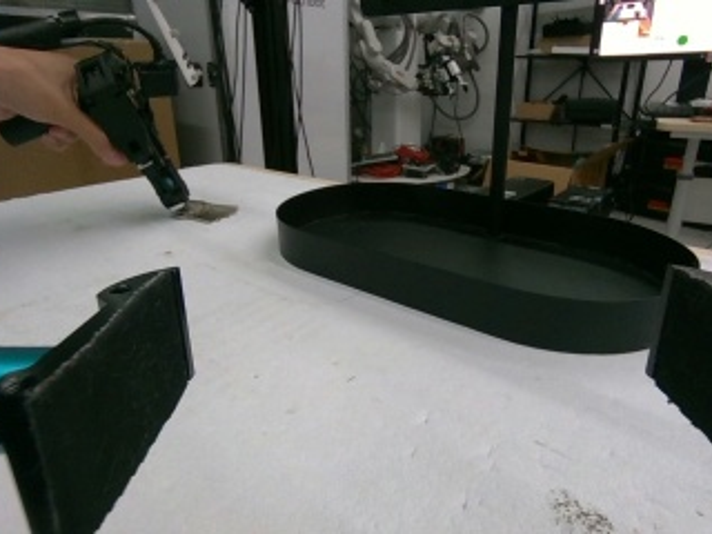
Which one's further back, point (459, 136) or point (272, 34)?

point (459, 136)

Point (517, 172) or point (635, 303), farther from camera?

point (517, 172)

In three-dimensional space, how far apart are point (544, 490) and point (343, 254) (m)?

0.18 meters

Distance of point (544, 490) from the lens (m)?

0.16 meters

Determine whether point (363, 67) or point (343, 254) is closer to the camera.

point (343, 254)

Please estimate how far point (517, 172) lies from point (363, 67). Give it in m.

1.23 meters

